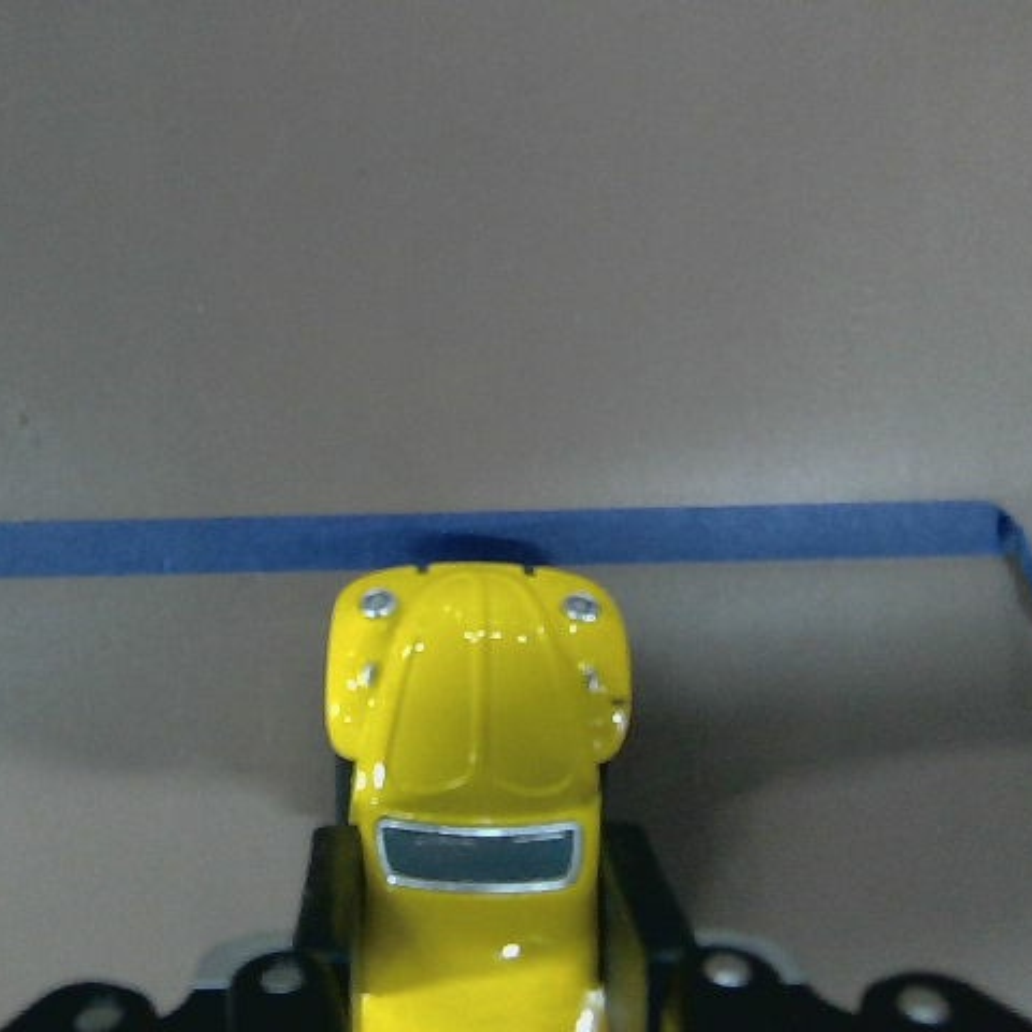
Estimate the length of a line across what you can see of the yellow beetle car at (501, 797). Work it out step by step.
Actual size ≈ 3.7 cm
Endpoints: (351, 797), (598, 797)
Size in the image = 598 - 351 = 247 px
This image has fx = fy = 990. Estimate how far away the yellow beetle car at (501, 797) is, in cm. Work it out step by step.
Depth = focal length × actual size / size in the image = 990 × 3.7 / 247 = 14.8 cm
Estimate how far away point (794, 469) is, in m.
0.181
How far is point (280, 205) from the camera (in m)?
0.175
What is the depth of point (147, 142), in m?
0.173
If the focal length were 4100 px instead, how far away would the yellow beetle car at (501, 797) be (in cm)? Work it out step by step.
Depth = focal length × actual size / size in the image = 4100 × 3.7 / 247 = 61.4 cm
